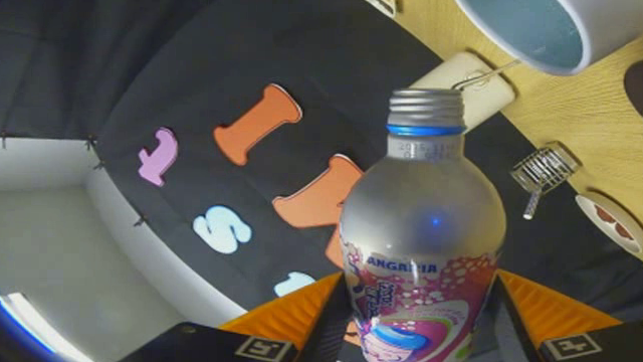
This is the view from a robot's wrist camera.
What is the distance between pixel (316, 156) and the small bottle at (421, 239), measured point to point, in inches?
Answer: 25.8
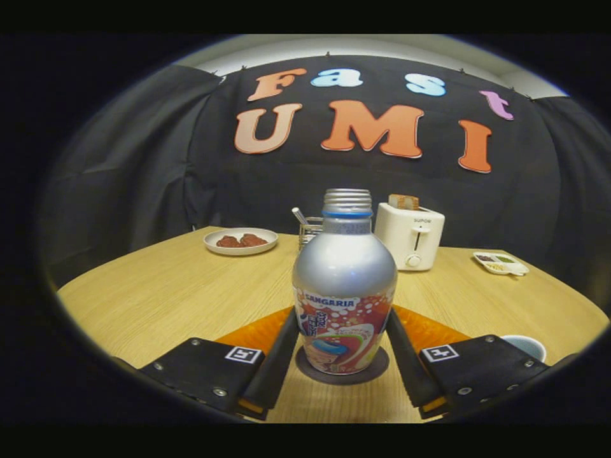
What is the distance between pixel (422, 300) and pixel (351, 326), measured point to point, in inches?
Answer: 9.5
